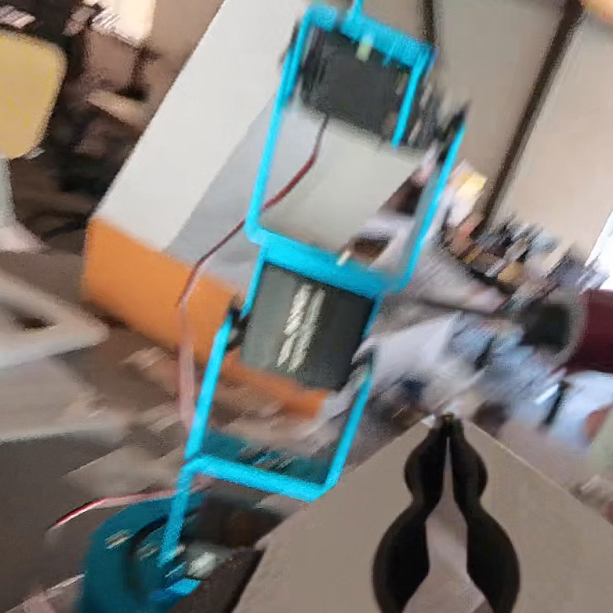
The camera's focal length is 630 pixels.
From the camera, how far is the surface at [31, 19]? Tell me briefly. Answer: I'd estimate 594.0 cm.
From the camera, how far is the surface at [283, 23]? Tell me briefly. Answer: I'd estimate 59.2 cm.
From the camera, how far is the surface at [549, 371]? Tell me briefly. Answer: I'd estimate 14.1 cm.
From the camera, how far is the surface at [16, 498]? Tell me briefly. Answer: I'd estimate 41.9 cm.
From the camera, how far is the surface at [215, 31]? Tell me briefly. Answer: I'd estimate 62.7 cm.
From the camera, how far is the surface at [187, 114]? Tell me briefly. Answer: I'd estimate 65.4 cm.
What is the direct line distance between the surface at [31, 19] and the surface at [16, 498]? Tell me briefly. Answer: Close to 610.5 cm.
